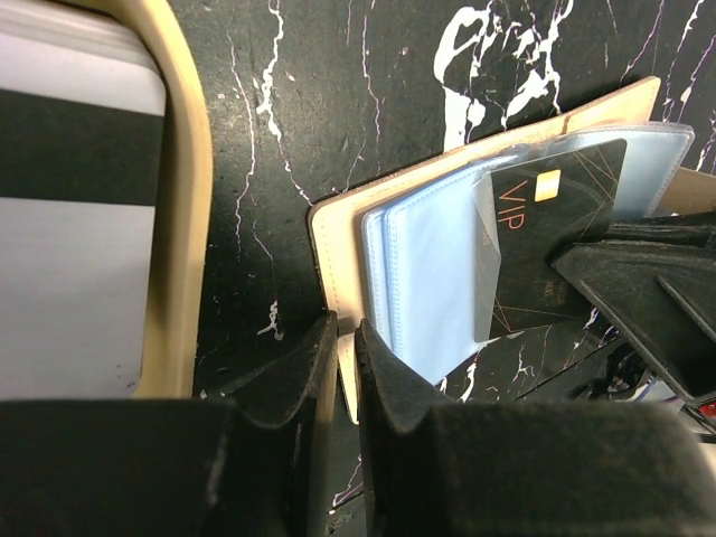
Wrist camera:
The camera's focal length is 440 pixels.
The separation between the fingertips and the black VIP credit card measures 9 cm.
